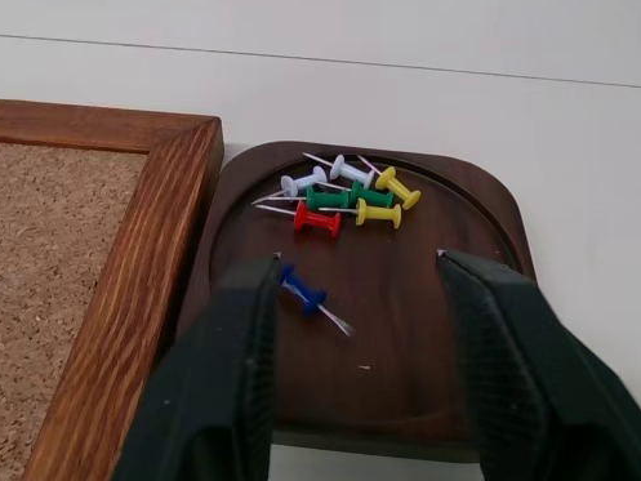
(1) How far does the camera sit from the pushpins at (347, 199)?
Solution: The depth is 150 millimetres.
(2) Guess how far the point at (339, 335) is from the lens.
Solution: 127 millimetres.
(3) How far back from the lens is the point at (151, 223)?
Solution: Maybe 136 millimetres.
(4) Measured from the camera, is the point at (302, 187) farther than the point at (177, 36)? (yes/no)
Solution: no
